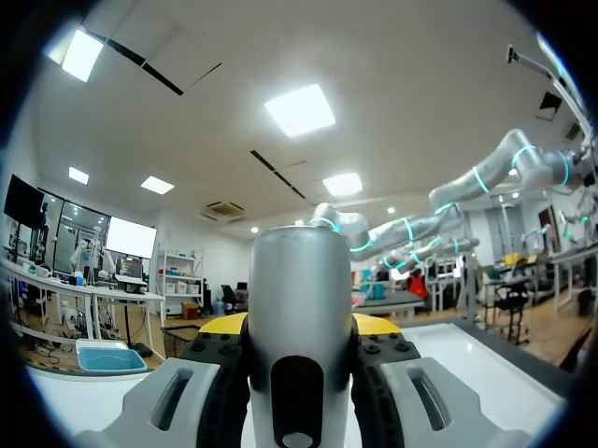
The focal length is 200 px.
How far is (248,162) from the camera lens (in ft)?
8.97

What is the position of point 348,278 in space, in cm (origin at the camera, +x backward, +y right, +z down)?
(-9.0, 2.1, 2.3)

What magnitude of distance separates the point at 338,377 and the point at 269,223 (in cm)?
514.7

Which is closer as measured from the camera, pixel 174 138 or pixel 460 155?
pixel 174 138

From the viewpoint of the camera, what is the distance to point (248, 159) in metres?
2.64

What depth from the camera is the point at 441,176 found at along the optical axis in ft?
9.70

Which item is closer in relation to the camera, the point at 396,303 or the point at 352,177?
the point at 396,303

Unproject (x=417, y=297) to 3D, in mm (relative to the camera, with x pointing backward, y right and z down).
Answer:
(-1485, 1010, 592)

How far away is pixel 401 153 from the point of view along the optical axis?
2492 millimetres

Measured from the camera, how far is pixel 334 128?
6.955 feet

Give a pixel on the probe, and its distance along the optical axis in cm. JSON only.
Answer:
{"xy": [301, 309], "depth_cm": 7.5}

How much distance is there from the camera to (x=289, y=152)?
2.57 m

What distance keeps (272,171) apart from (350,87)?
5.918 feet

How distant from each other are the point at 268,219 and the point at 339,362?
4997 millimetres

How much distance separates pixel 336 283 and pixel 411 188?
407.8 centimetres

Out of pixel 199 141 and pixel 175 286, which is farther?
pixel 175 286

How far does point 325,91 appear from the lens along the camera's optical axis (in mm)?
1608

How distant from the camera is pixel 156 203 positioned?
11.954 ft
